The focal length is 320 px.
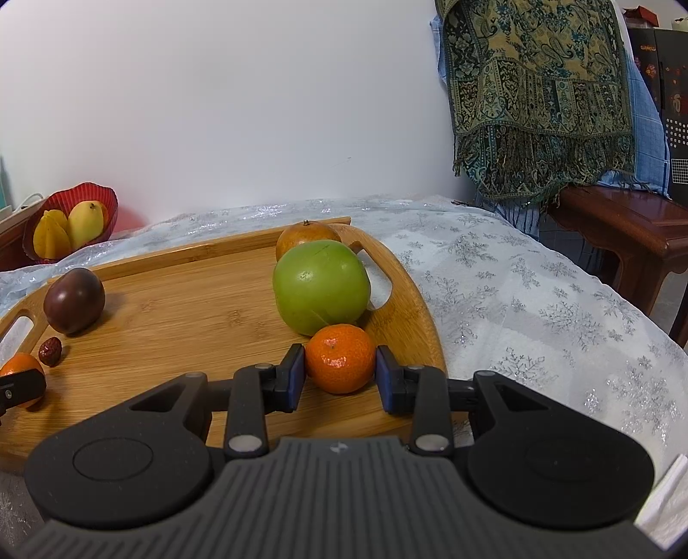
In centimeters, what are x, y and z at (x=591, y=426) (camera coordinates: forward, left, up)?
(5.0, -5.8, -3.5)

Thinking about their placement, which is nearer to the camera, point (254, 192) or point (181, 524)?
point (181, 524)

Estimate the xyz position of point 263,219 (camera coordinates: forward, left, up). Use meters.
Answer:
(0.465, 0.116, 0.082)

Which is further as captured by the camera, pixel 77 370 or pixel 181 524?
pixel 77 370

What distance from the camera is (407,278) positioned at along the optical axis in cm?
19.6

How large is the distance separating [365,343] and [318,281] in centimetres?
5.0

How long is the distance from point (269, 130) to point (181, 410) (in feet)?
1.996

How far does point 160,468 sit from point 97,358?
208mm

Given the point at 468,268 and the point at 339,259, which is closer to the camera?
the point at 339,259

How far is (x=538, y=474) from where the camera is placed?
42 millimetres

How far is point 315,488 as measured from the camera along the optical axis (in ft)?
0.148

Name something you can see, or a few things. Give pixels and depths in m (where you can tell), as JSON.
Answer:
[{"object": "snowflake-patterned cloth", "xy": [538, 301], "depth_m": 0.235}, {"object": "green apple-like fruit", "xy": [320, 286], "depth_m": 0.174}, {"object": "duller orange citrus", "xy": [308, 239]}, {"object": "smaller mandarin", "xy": [341, 358], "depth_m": 0.133}]

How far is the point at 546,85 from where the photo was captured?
1.617 feet

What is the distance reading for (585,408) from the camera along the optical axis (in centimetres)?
13.7

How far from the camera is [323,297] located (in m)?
0.174

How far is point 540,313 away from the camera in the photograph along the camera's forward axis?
0.220 meters

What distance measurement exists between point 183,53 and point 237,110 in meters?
0.179

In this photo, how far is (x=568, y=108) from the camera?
1.619ft
